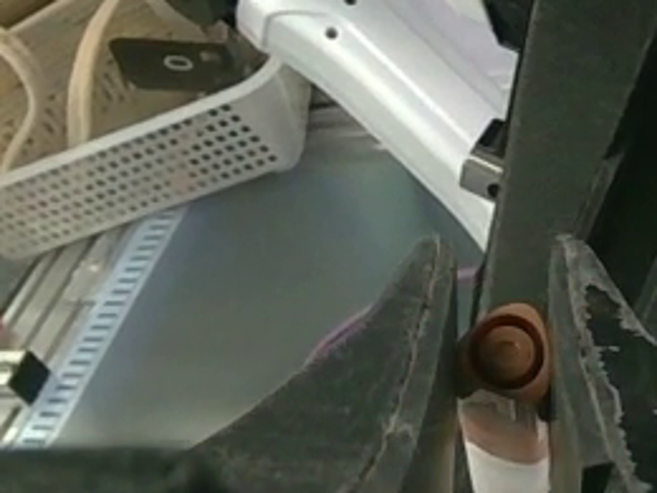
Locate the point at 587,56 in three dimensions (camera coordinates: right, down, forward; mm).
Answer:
(41, -30, 169)

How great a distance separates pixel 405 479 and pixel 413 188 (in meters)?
0.738

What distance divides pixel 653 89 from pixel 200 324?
65.6cm

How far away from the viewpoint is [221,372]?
768mm

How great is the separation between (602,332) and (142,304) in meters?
0.770

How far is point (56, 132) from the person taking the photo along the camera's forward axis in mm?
837

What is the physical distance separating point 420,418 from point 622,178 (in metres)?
0.104

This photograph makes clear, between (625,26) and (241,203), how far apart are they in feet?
2.400

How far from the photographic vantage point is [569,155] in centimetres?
17.7

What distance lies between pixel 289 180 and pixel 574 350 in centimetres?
78.0

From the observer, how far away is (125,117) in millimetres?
843

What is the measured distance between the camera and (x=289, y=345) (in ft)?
2.478

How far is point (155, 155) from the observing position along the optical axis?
2.781 ft

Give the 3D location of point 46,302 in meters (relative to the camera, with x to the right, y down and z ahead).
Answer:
(-0.214, 0.040, 0.908)

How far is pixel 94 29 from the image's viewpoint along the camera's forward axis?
789 mm

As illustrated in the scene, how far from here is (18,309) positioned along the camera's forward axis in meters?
0.917

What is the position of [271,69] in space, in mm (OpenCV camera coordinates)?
(-39, -129, 802)

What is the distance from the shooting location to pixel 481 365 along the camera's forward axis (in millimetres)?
129
